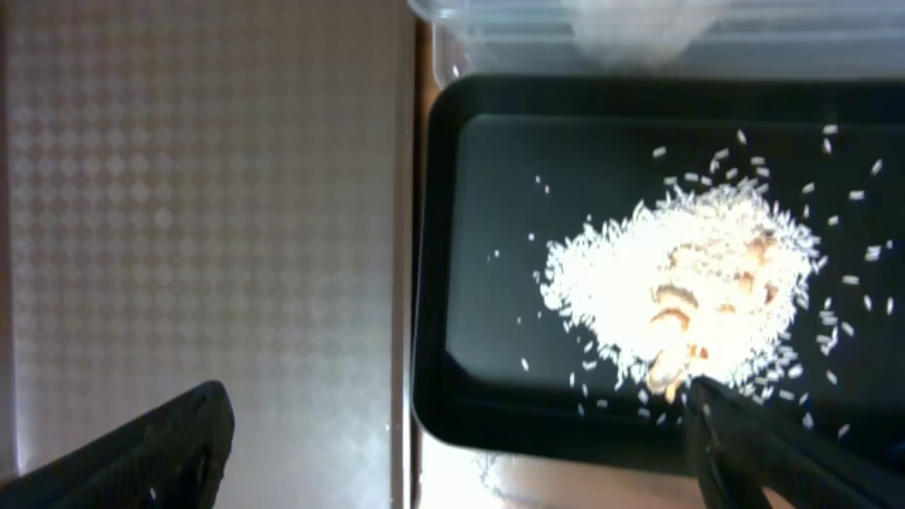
1. Sideways move to line up with the black tray at (570,132), please. Give it in centimeters.
right: 6.7
2. What vertical offset, in the gripper frame, lies between the black tray at (570,132) and the gripper's approach axis, in centimeters?
up: 2.6
3. How far must the jaws travel forward to reach the level of the black tray at (570,132), in centimeters? Leave out the unit.
18.9
